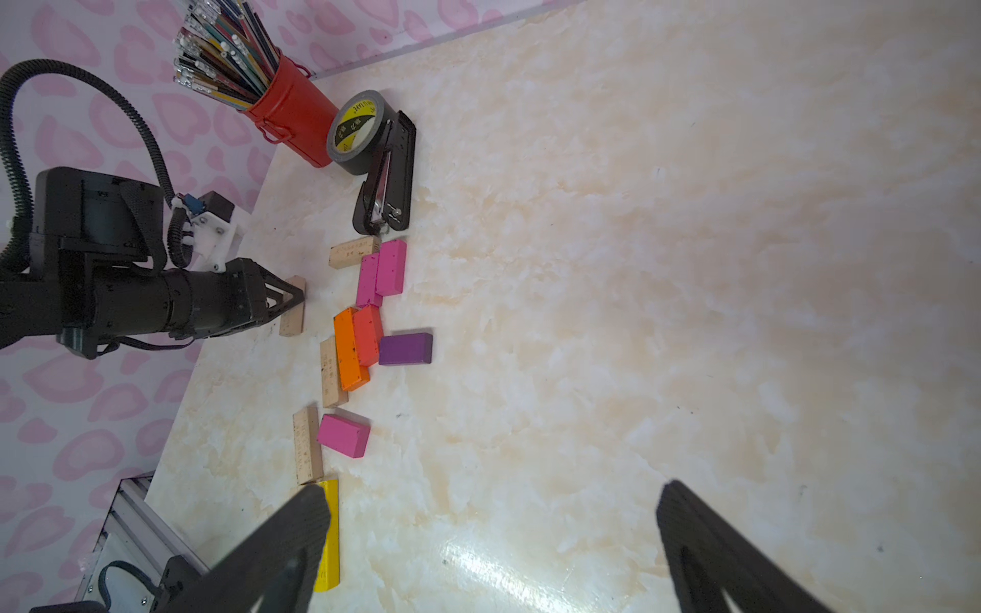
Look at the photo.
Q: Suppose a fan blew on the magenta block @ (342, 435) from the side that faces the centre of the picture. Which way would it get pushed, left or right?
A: left
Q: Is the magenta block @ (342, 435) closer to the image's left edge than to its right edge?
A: yes
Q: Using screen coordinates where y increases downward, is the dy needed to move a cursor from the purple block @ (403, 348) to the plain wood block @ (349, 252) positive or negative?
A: negative
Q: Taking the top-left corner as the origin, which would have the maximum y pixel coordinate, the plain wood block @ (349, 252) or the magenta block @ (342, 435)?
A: the magenta block
